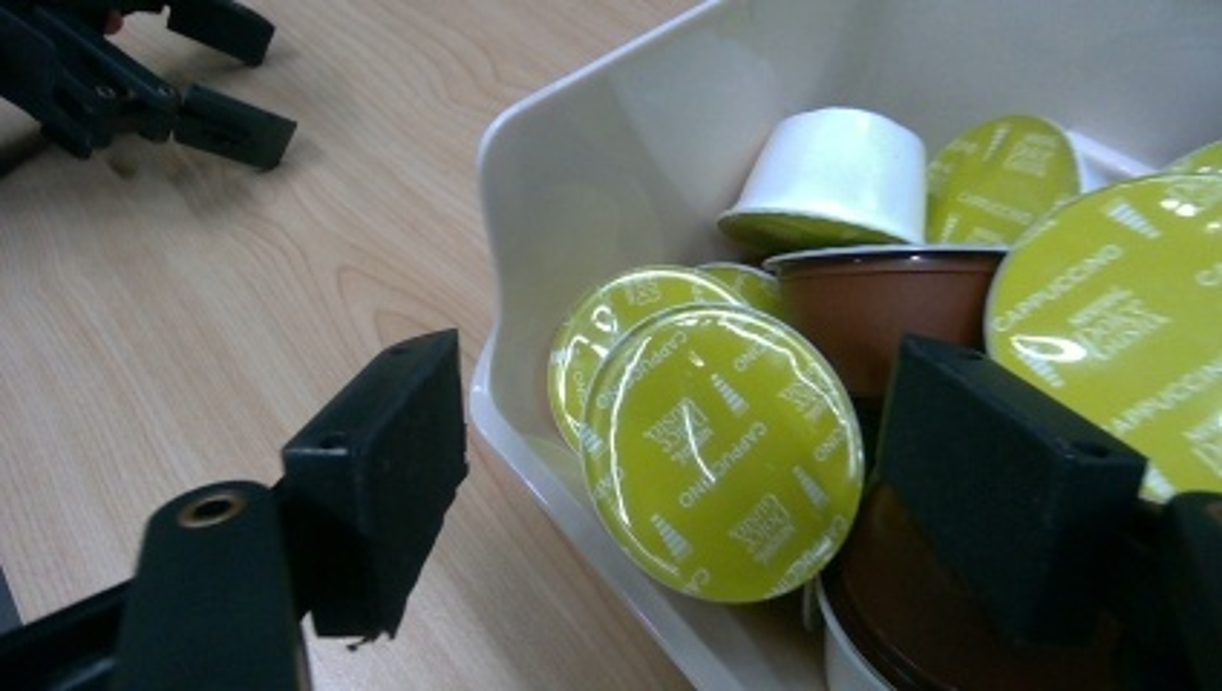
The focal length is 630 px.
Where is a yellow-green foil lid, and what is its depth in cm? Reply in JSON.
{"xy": [721, 444], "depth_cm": 11.0}
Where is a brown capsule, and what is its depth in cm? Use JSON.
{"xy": [877, 309], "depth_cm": 11.5}
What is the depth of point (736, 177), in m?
0.163
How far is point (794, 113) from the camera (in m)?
0.163
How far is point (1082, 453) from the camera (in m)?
0.062
